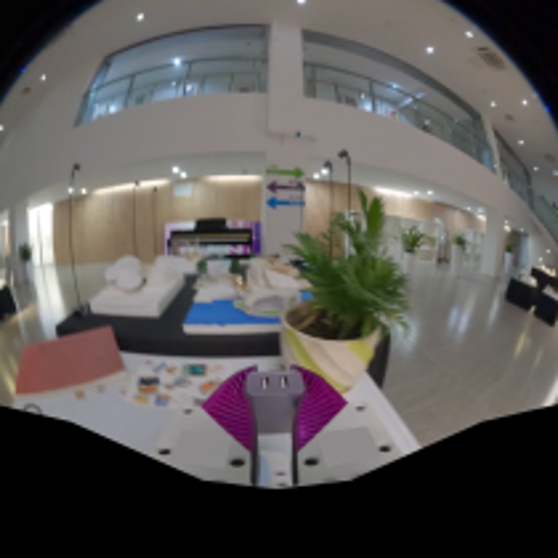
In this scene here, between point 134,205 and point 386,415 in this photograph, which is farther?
point 134,205

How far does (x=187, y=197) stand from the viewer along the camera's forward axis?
4.923m

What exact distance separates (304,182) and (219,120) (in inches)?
64.11

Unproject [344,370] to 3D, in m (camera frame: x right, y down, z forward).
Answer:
(0.103, 0.144, 0.336)

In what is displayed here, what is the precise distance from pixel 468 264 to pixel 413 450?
764.1 centimetres

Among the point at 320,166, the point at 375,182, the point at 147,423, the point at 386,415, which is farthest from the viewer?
the point at 375,182

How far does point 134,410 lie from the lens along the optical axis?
308 millimetres

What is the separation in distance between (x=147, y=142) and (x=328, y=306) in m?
3.892

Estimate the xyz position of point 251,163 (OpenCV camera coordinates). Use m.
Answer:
(-0.483, -2.021, 3.695)

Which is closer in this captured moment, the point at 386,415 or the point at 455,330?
the point at 386,415

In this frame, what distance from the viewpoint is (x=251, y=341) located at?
0.637 metres

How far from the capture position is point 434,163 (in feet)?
11.380

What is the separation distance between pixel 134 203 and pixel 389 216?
252.57 inches

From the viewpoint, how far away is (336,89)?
369.7 centimetres

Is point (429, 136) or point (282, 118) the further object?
point (429, 136)

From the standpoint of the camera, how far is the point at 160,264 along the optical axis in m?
1.087

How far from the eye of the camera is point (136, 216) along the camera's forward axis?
478.9 centimetres

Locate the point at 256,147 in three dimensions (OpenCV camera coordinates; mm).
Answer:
(-328, -1937, 3025)

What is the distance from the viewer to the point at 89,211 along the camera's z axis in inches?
173.92

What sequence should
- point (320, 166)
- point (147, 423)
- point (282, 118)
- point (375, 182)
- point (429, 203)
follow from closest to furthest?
point (147, 423) < point (282, 118) < point (320, 166) < point (375, 182) < point (429, 203)

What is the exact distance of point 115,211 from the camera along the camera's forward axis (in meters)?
4.615

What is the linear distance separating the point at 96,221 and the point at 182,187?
2623 millimetres

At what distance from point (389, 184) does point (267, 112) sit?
3.213 metres
